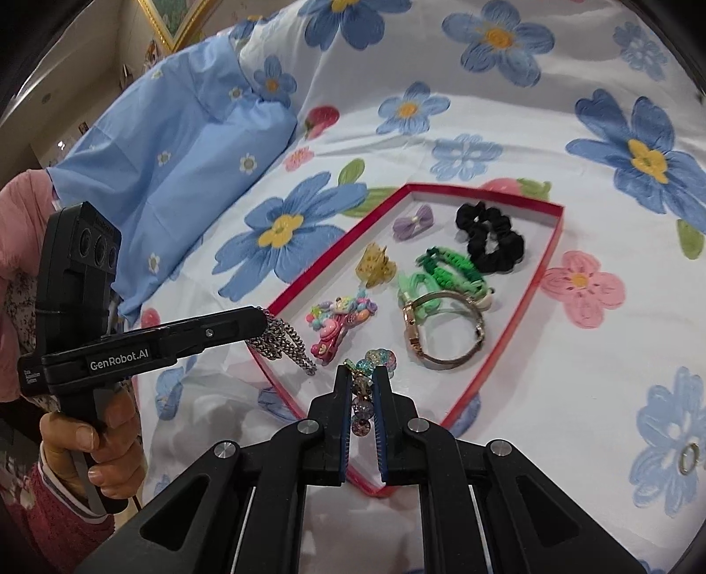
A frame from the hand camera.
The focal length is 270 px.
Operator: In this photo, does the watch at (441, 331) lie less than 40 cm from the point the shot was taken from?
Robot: yes
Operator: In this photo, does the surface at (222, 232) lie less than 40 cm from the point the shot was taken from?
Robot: no
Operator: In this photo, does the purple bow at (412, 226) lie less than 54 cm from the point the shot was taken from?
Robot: yes
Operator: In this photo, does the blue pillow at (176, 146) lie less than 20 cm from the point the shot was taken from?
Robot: no
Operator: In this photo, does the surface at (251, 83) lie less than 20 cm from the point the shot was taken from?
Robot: no
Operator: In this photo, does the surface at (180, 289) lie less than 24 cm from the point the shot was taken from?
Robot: no
